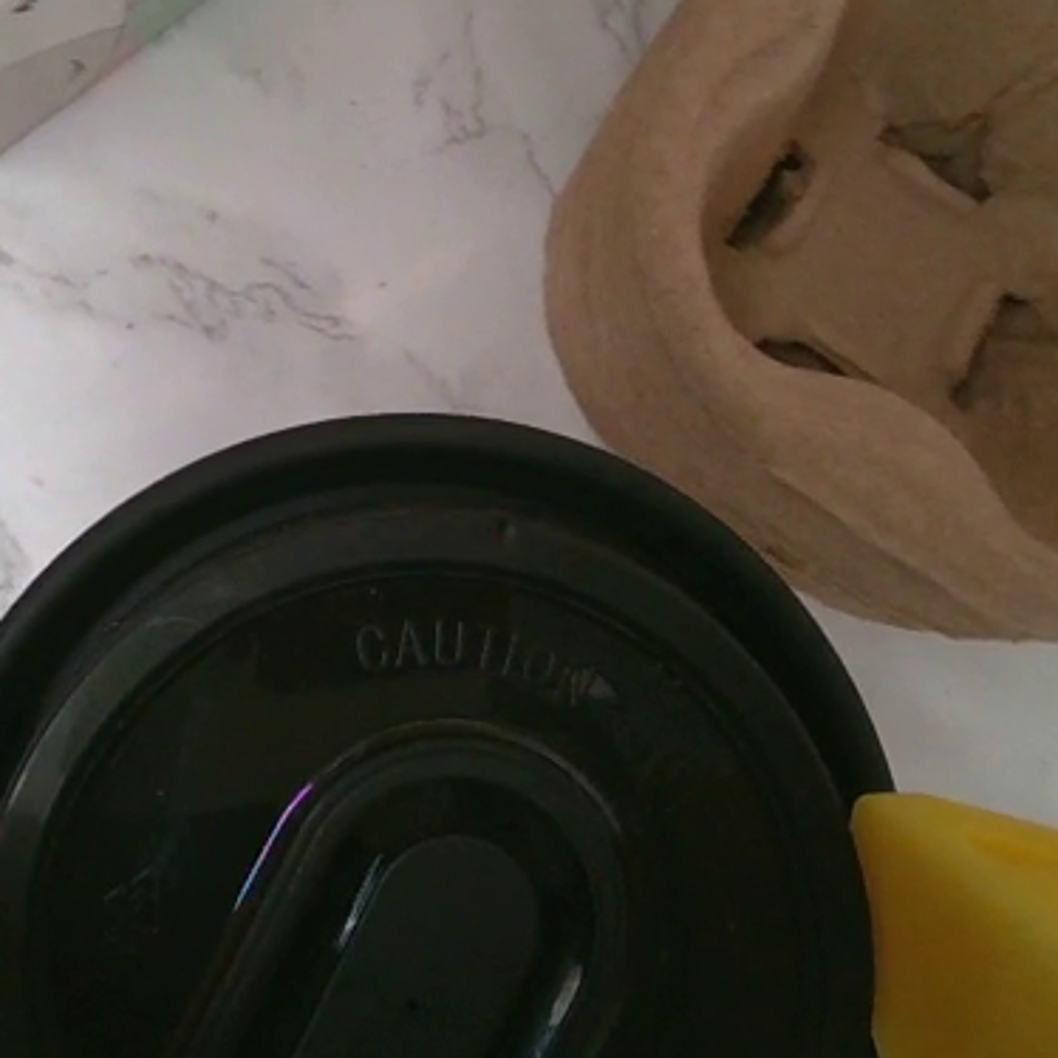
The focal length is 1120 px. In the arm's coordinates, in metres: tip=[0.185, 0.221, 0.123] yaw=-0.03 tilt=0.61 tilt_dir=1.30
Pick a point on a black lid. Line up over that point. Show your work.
Black lid: pixel (408, 660)
Going straight down, the gripper lands at: (384, 837)
Gap right in the image ≈ 0.002 m
Gap up in the image ≈ 0.015 m
Image right, in the arm's axes = (cos(yaw), sin(yaw)) = (cos(-0.03), sin(-0.03)) = (1.000, -0.030)
Image up, in the arm's axes = (-sin(yaw), cos(yaw)) = (0.030, 1.000)
Move = gap right × image right + gap up × image up = 0.002 × (1.000, -0.030) + 0.015 × (0.030, 1.000) = (0.002, 0.015) m
New position = tip + move = (0.185, 0.221) + (0.002, 0.015) = (0.187, 0.236) m
Length of the move = √(0.002² + 0.015²) = 0.015 m
Lined up before moving (within 0.02 m)? 0.015 < 0.02, so yes
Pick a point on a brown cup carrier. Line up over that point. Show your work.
Brown cup carrier: pixel (946, 289)
Going straight down, the gripper lands at: (384, 837)
Gap right in the image ≈ 0.108 m
Gap up in the image ≈ 0.069 m
Image right, in the arm's axes = (cos(yaw), sin(yaw)) = (cos(-0.03), sin(-0.03)) = (1.000, -0.030)
Image up, in the arm's axes = (-sin(yaw), cos(yaw)) = (0.030, 1.000)
Move = gap right × image right + gap up × image up = 0.108 × (1.000, -0.030) + 0.069 × (0.030, 1.000) = (0.110, 0.066) m
New position = tip + move = (0.185, 0.221) + (0.110, 0.066) = (0.295, 0.287) m
Length of the move = √(0.110² + 0.066²) = 0.128 m
Lined up before moving (within 0.02 m)? 0.128 ≥ 0.02, so no
